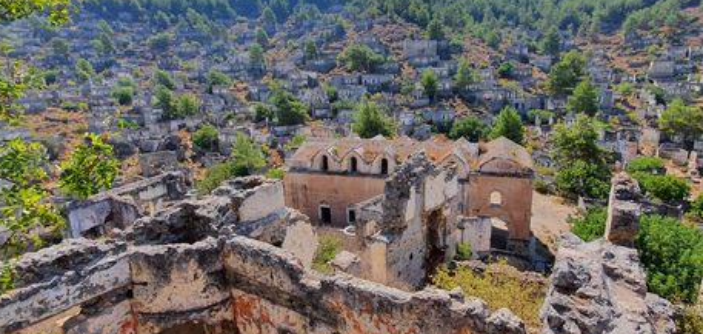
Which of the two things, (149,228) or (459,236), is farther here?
(459,236)

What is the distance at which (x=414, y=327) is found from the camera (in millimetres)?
7682

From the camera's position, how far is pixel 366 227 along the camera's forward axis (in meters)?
19.4

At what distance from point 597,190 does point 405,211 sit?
2959 centimetres

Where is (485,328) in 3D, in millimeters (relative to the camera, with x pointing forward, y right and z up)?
(7034, 2001, -2408)

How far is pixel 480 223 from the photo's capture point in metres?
23.5

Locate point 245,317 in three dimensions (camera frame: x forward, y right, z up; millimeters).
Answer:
(9813, -2206, -3129)

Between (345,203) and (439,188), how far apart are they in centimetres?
1359

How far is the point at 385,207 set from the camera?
16.0m

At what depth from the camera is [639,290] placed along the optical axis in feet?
24.5

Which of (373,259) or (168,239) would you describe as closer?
(168,239)

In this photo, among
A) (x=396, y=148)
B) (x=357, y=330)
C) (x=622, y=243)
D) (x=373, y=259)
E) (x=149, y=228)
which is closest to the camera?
(x=357, y=330)

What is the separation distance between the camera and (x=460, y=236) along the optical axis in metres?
23.4

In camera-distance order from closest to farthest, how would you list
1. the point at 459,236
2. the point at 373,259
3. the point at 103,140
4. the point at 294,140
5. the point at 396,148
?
the point at 103,140 < the point at 373,259 < the point at 459,236 < the point at 396,148 < the point at 294,140

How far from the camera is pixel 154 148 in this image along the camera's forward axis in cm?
6616

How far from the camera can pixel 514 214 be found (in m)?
29.2

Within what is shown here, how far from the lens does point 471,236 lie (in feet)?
77.8

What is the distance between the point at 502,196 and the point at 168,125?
60.8m

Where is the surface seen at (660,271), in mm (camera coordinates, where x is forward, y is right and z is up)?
(18571, 12266, -4138)

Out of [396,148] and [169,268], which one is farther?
[396,148]

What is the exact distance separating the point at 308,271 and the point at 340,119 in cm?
6828

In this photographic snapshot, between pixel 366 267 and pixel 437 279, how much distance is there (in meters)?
3.93

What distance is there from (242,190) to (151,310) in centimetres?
601
